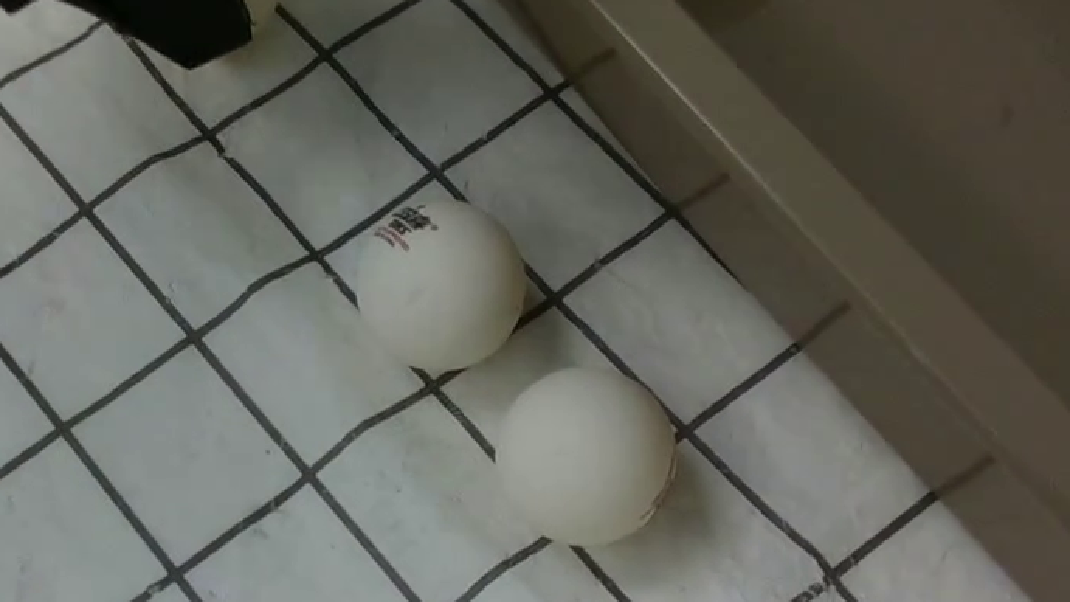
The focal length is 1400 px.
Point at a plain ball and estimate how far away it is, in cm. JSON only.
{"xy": [583, 436], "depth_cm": 30.3}
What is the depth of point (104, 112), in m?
0.379
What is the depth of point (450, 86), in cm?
37.9
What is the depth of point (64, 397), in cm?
34.7
